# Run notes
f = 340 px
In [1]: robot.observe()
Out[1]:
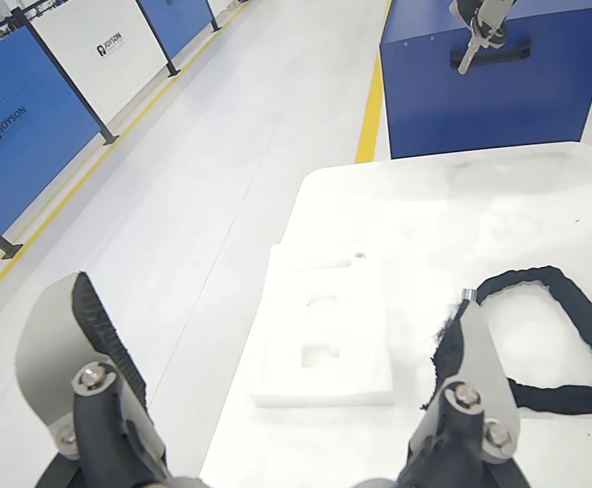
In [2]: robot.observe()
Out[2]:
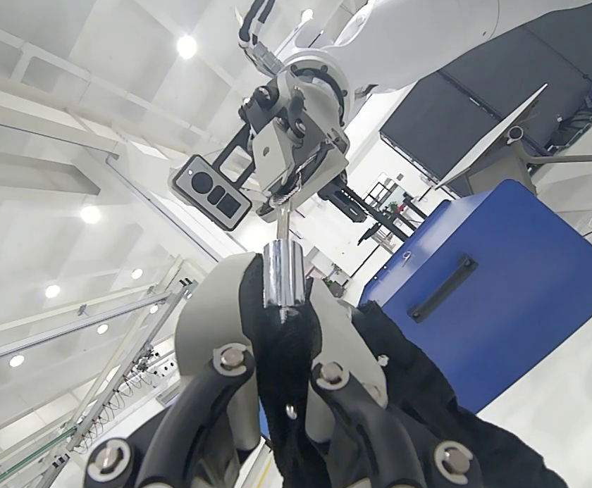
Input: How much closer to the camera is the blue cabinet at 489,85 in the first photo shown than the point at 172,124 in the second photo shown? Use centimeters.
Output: 502.2cm.
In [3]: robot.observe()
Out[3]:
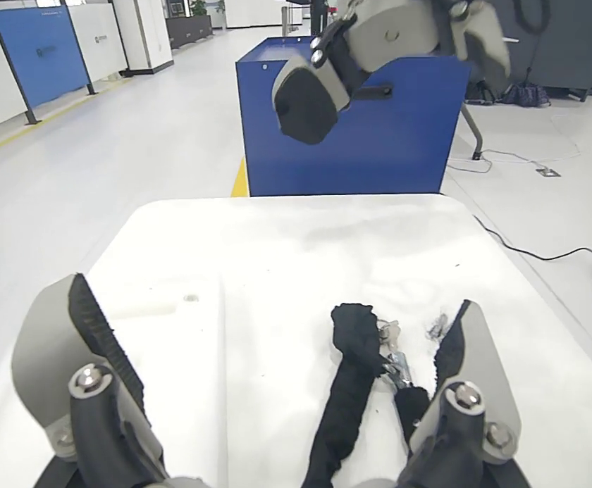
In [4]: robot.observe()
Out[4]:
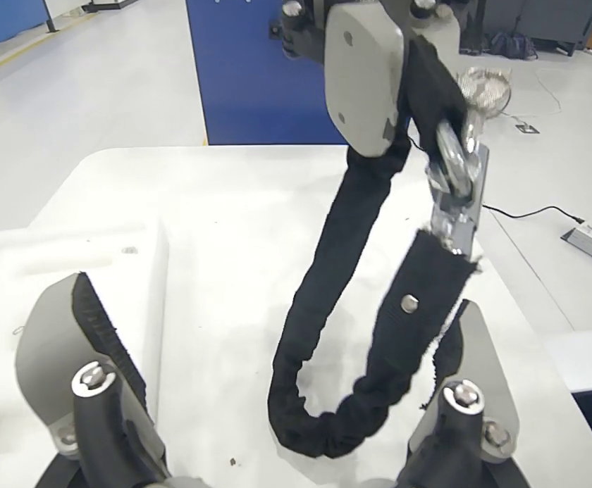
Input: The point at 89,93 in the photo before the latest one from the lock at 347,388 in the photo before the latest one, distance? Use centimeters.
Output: About 569.8cm.
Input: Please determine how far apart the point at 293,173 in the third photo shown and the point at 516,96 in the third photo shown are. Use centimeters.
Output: About 426.4cm.
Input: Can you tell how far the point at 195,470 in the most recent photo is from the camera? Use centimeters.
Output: About 22.5cm.
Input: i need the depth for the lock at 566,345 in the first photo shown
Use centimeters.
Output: About 42.2cm.
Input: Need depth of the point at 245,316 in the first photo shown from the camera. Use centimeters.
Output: About 139.6cm.
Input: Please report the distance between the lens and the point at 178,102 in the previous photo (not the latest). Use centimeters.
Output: About 401.4cm.
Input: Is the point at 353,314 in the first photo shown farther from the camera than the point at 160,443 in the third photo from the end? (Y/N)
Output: Y.
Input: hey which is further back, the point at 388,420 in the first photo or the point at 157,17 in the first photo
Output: The point at 157,17 in the first photo.
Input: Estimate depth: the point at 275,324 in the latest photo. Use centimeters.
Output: About 33.2cm.
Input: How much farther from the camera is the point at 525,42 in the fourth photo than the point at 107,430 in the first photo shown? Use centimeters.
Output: 362.9cm.
